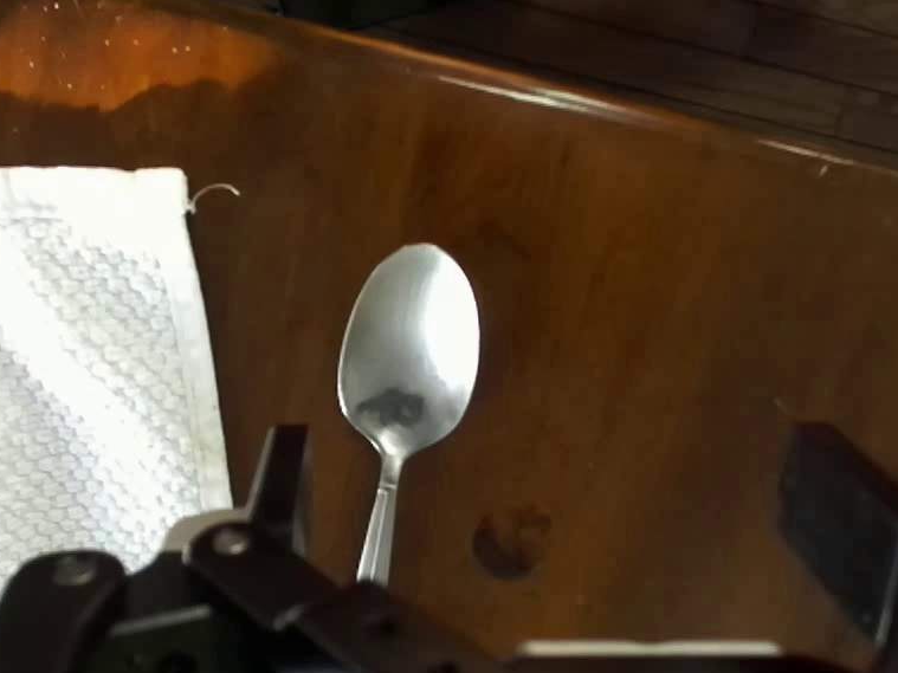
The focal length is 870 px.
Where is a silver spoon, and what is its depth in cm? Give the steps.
Pixel: (409, 349)
Opposite edges: (338, 401), (456, 424)
Size in the image = sqrt((456 - 338)^2 + (424 - 401)^2) = 120 px
Real size: about 3.1 cm
Depth = focal length * real size / size in the image = 870 * 3.1 / 120 = 22.5 cm
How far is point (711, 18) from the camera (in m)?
0.953
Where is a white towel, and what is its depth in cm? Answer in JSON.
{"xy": [73, 396], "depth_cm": 22.1}
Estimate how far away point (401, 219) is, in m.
0.217
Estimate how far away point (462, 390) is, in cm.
21.8
